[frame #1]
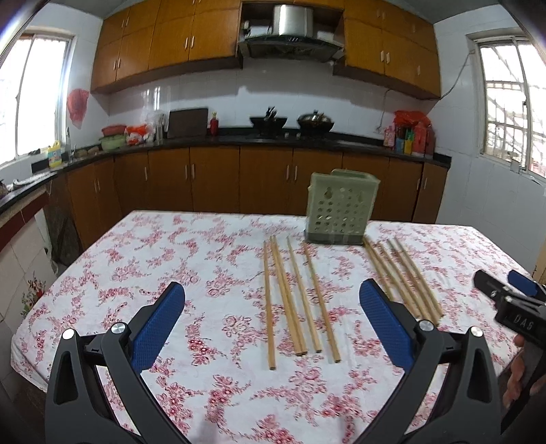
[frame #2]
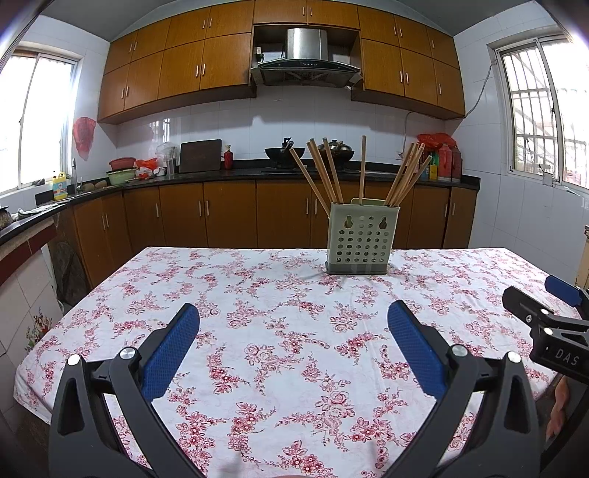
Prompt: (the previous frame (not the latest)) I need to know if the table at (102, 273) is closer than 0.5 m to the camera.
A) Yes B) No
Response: A) Yes

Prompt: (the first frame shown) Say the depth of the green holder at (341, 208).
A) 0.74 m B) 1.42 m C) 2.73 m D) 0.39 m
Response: D) 0.39 m

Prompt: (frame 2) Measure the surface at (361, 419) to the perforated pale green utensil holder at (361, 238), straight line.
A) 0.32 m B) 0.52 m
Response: A) 0.32 m

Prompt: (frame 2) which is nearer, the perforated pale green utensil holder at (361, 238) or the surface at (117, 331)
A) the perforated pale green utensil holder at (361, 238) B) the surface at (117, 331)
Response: B) the surface at (117, 331)

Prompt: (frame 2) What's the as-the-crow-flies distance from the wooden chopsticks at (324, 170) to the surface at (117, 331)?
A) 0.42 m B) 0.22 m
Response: A) 0.42 m

